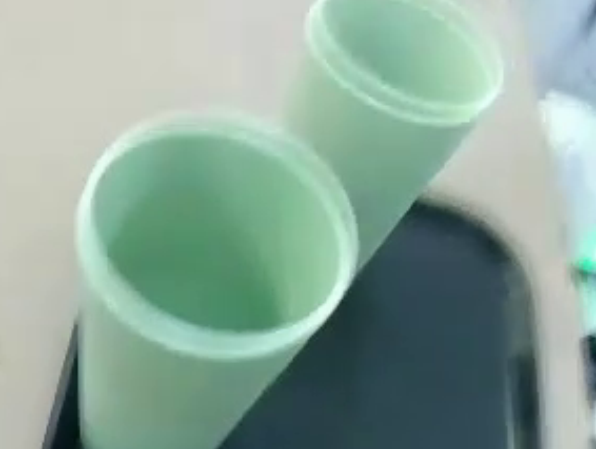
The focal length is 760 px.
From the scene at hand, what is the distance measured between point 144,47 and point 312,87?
24.3 centimetres

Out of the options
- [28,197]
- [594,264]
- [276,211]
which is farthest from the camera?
[594,264]

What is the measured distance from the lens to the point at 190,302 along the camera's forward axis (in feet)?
1.06

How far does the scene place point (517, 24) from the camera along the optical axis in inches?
27.44

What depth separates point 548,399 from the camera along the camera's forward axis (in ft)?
1.45

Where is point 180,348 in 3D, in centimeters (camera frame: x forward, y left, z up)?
(20.6, 3.2, -3.4)

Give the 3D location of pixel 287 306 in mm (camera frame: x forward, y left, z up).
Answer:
(284, 4, -30)

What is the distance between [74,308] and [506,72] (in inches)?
16.93

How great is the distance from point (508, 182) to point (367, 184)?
24.5 centimetres

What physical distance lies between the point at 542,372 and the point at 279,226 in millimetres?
239

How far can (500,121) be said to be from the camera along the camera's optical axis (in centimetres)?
59.2

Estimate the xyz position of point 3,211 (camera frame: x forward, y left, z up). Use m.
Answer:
(0.403, 0.163, 0.009)

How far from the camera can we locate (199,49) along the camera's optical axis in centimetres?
53.4

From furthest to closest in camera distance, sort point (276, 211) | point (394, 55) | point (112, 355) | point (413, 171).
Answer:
point (394, 55) → point (413, 171) → point (276, 211) → point (112, 355)

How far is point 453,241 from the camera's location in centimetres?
49.1

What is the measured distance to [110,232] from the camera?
10.30 inches

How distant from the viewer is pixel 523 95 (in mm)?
626

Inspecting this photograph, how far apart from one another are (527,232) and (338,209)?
31.1 cm

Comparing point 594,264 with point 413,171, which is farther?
point 594,264

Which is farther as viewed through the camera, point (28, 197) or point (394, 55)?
point (28, 197)

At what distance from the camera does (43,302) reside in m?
0.38

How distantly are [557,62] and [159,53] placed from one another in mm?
1772
